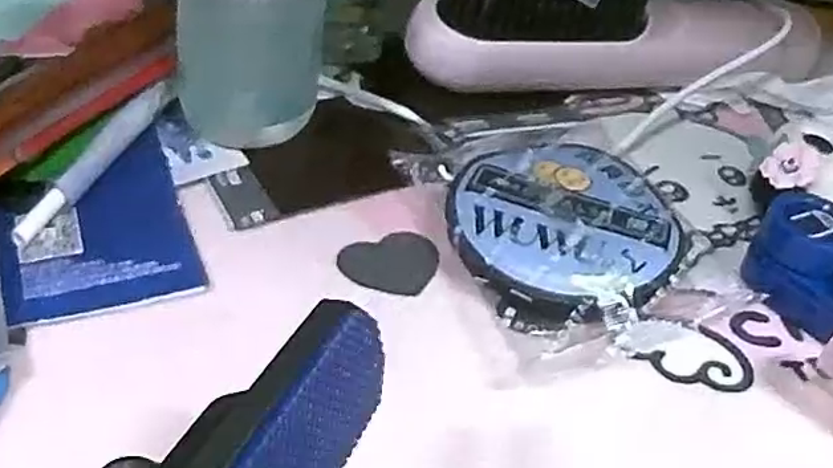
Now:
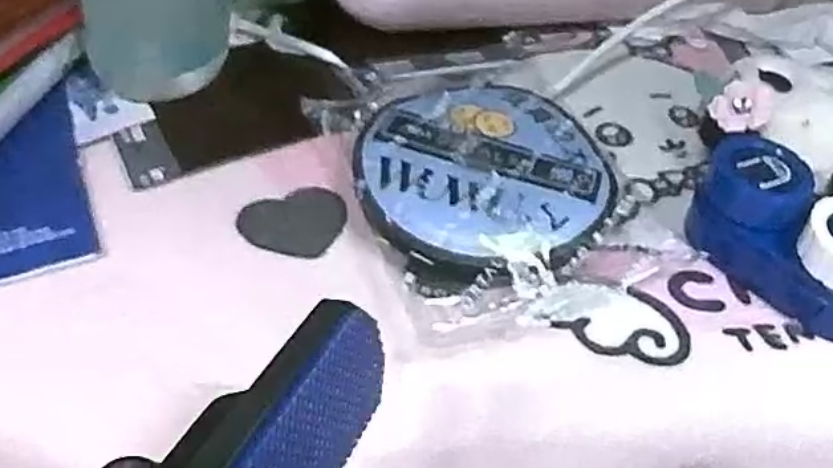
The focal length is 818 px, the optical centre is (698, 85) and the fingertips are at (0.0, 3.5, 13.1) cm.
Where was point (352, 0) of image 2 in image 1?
[425, 62]
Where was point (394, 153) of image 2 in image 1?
[487, 202]
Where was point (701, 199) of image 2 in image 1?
[756, 248]
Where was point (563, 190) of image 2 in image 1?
[640, 238]
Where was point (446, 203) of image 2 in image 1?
[538, 248]
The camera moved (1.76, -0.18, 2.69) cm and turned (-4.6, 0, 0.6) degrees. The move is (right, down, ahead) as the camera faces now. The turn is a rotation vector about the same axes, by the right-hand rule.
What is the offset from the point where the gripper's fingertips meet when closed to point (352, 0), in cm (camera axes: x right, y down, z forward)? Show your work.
Match in image 1: (425, 62)
Lens distortion: too large to triangulate
Estimated depth ≈ 25.3 cm
Right of the camera ≈ -11.5 cm
Down from the camera ≈ -2.8 cm
From the fingertips = (right, down, depth) - fingertips = (-11.5, -2.8, 25.3) - (0.0, 3.5, 13.1) = (-11.5, -6.3, 12.2) cm
Between the fingers? no
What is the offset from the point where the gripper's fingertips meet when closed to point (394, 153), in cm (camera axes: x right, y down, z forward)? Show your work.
Match in image 1: (487, 202)
Lens distortion: too large to triangulate
Estimated depth ≈ 19.7 cm
Right of the camera ≈ -7.7 cm
Down from the camera ≈ 1.7 cm
From the fingertips = (right, down, depth) - fingertips = (-7.7, 1.7, 19.7) - (0.0, 3.5, 13.1) = (-7.7, -1.8, 6.6) cm
Between the fingers? no
